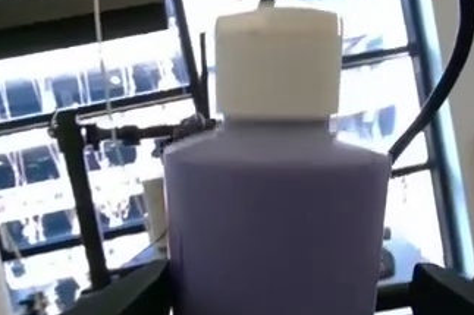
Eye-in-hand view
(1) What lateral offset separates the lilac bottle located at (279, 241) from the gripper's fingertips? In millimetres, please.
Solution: 4mm left
